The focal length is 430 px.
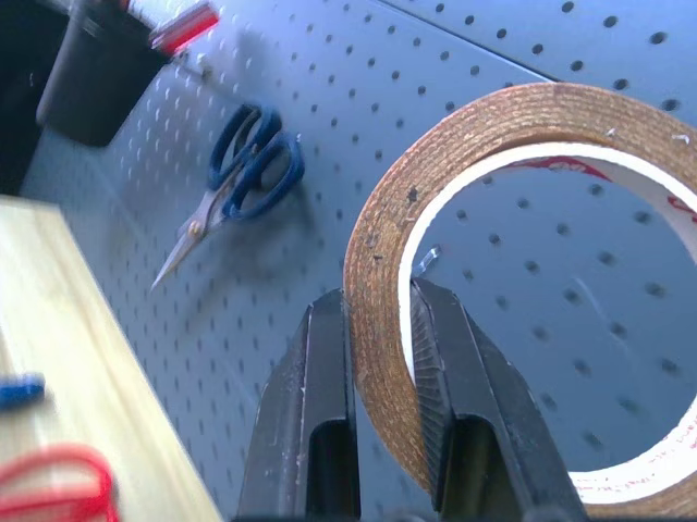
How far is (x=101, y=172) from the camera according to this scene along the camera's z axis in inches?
18.76

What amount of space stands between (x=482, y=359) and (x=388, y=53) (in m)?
0.248

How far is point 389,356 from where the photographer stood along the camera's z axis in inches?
3.59

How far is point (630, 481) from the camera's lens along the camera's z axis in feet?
0.302

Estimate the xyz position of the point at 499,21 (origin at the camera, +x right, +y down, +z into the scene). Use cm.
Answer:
(8.6, -13.3, 23.2)

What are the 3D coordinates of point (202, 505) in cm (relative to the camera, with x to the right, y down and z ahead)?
(-10.9, 18.8, 32.4)

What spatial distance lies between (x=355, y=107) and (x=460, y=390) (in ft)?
0.805

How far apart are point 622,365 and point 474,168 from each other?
147mm

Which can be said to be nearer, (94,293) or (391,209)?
(391,209)

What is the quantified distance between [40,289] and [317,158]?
329 mm

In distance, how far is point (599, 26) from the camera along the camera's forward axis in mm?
205

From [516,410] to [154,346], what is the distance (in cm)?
38.2

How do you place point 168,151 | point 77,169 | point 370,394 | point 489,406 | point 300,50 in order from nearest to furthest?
point 489,406 → point 370,394 → point 300,50 → point 168,151 → point 77,169

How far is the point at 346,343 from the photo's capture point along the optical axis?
2.99 inches

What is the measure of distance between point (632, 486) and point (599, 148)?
7.6 cm

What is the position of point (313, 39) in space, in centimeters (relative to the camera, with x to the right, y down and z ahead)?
(-2.2, -16.0, 30.5)

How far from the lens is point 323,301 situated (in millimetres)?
90

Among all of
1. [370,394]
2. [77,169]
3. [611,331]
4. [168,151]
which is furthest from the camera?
[77,169]

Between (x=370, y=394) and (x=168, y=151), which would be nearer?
(x=370, y=394)

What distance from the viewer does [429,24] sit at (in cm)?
25.6

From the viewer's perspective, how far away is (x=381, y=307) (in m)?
0.094

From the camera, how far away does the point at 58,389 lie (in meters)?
0.343

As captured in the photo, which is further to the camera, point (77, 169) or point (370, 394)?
point (77, 169)
